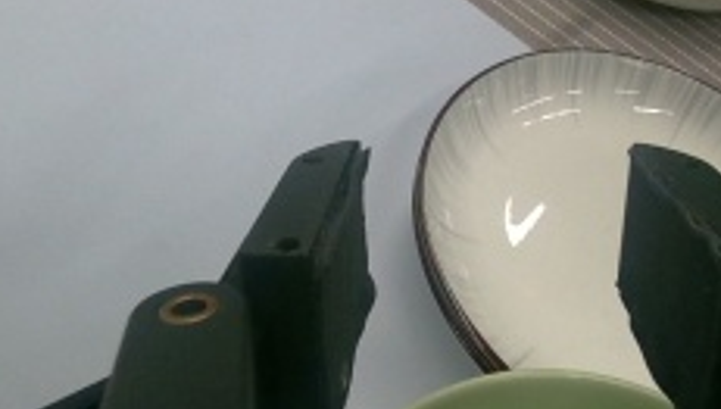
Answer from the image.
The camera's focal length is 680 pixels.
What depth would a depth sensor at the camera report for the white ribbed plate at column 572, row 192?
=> 28 cm
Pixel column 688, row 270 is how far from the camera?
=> 8 cm
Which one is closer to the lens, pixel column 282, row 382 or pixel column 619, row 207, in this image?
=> pixel column 282, row 382
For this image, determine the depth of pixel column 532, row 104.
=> 28 cm
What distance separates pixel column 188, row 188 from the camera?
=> 27 cm
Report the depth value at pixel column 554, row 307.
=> 24 cm
